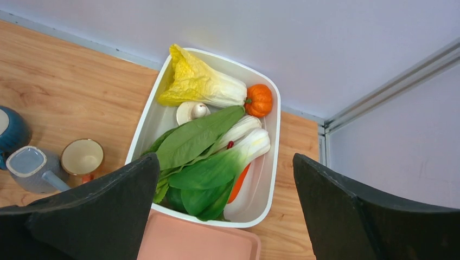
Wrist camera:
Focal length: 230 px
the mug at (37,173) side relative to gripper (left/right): left
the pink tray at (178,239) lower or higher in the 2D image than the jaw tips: lower
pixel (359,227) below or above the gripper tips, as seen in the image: below
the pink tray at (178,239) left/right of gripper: left
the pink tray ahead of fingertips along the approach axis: 3 cm
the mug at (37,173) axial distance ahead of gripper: 8 cm
